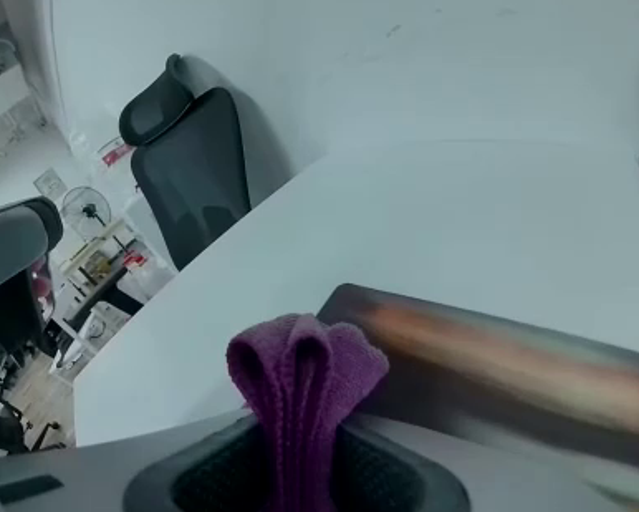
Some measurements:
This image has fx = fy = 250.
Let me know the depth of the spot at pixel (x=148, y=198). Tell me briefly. It's roughly 80.2 cm from the lens.
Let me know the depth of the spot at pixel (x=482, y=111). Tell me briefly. It's roughly 30.2 cm from the lens.
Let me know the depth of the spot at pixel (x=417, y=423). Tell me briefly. It's roughly 10.1 cm from the lens.
